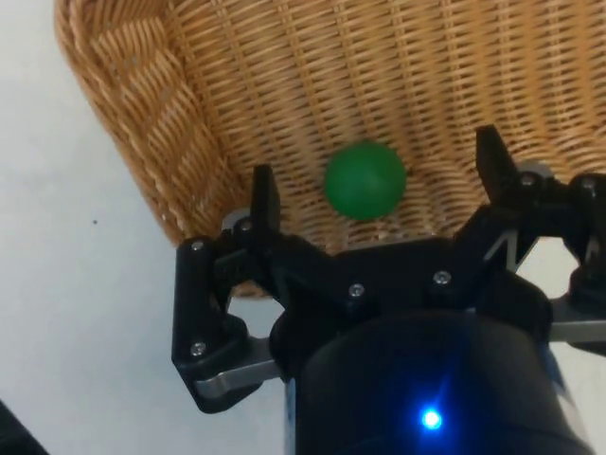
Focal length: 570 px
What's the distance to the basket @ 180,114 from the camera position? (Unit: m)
Roughly 0.302 m.
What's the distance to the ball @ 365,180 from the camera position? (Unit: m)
Roughly 0.303 m.
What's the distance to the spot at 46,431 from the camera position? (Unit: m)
Roughly 0.496 m.
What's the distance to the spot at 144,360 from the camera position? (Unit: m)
Roughly 0.444 m.
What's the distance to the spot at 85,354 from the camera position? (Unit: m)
Roughly 0.443 m.
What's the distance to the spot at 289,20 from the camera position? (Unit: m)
Roughly 0.291 m.
